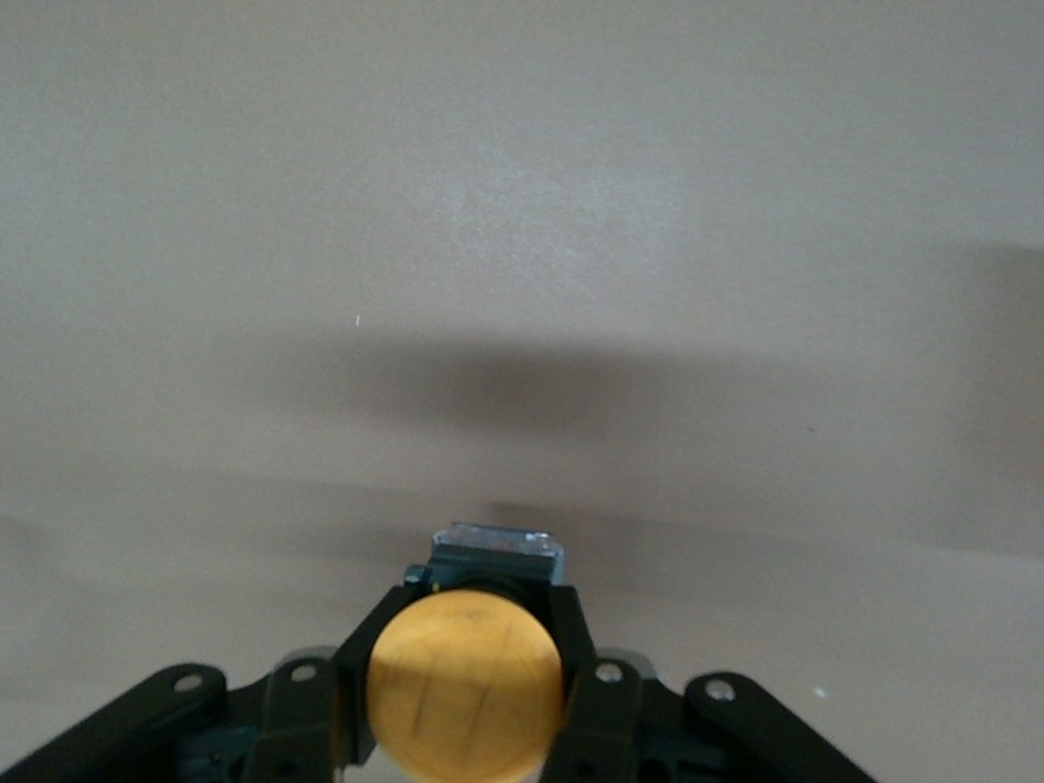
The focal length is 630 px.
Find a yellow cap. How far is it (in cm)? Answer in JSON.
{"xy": [465, 667], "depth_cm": 11.7}
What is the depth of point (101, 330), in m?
0.236
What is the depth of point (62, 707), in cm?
25.9
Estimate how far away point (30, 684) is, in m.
0.258
